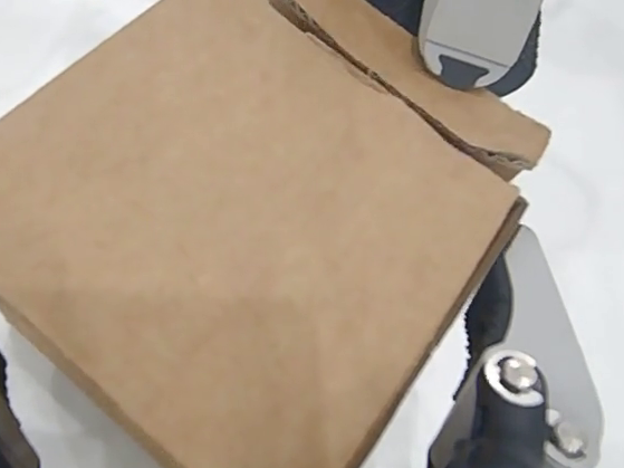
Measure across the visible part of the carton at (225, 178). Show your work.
Real size ≈ 8.2 cm
Endpoints: (89, 52), (423, 361)
Size in pixels = √((423 - 89)² + (361 - 52)²) = 455 px
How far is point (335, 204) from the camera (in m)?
0.095
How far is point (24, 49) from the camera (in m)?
0.195
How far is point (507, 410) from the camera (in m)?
0.079
